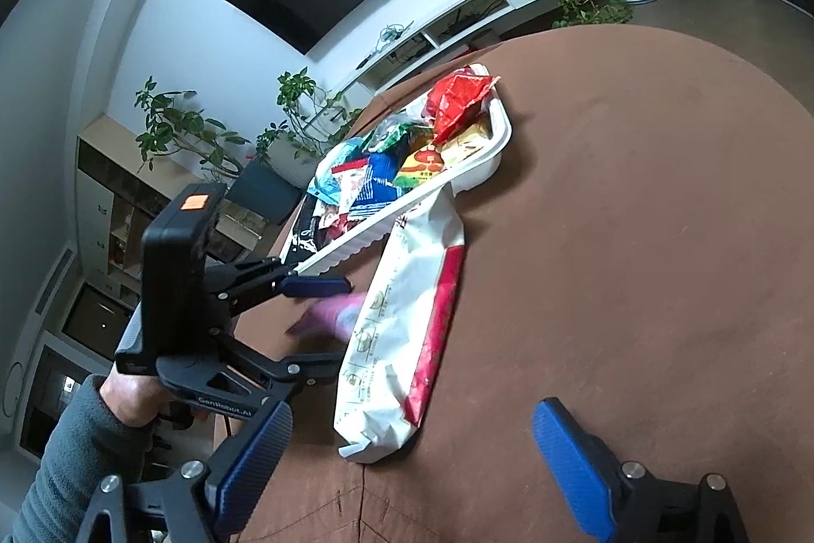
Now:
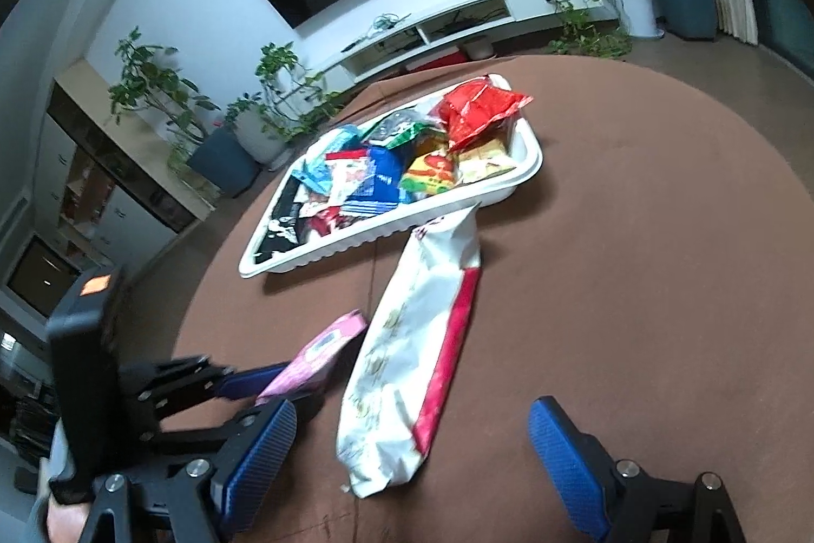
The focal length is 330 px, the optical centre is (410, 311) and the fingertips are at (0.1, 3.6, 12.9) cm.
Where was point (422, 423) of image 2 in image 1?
[414, 394]
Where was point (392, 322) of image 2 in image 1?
[378, 303]
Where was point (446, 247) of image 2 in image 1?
[426, 229]
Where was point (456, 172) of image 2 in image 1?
[444, 163]
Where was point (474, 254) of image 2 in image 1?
[458, 233]
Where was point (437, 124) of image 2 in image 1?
[425, 122]
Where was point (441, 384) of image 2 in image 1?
[430, 357]
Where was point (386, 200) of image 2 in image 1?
[385, 200]
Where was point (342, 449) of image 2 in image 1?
[338, 419]
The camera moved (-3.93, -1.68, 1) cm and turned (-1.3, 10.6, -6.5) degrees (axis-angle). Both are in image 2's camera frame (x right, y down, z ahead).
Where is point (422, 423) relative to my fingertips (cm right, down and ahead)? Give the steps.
In image 1: (414, 394)
Lens distortion: small
Corrected for the turn = (414, 394) rotated by (1.3, -10.6, 6.5) degrees = (343, 384)
Disparity in x = 343 - 422 = -79 px
Pixels from centre = 343 - 410 = -67 px
Depth = (focal length × move right - pixels from centre × move ahead) / disparity = (330 × (-3.93) - (-67) × 1) / (-79) = (-1296.9 - (-67)) / (-79) = -1229.9 / (-79) = 15.6 cm
Right of the camera ≈ 0.6 cm
Down from the camera ≈ 5.5 cm
From the fingertips = (right, down, depth) - fingertips = (0.6, 5.5, 15.6) - (0.1, 3.6, 12.9) = (0.5, 1.9, 2.7) cm
Between the fingers? no
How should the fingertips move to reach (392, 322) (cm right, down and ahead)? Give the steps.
In image 1: (378, 303)
Lens distortion: small
Corrected for the turn = (378, 303) rotated by (1.3, -10.6, 6.5) degrees = (316, 288)
Disparity in x = 316 - 392 = -76 px
Pixels from centre = 316 - 410 = -94 px
Depth = (focal length × move right - pixels from centre × move ahead) / disparity = (330 × (-3.93) - (-94) × 1) / (-76) = (-1296.9 - (-94)) / (-76) = -1202.9 / (-76) = 15.8 cm
Right of the camera = (x - centre x) × depth / focal length = (392 - 410) × 15.8 / 330 = -0.9 cm
Down from the camera = (y - centre y) × depth / focal length = (322 - 311) × 15.8 / 330 = 0.5 cm
From the fingertips = (right, down, depth) - fingertips = (-0.9, 0.5, 15.8) - (0.1, 3.6, 12.9) = (-1.0, -3.1, 2.9) cm
Between the fingers? no
